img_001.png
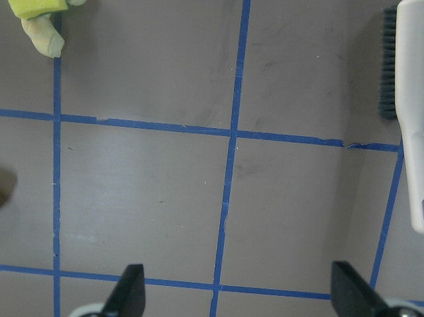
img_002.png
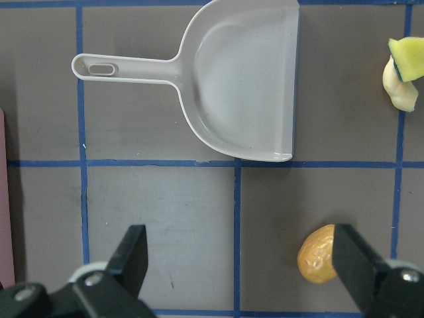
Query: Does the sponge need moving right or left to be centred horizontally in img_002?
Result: left
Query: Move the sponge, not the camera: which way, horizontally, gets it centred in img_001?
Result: right
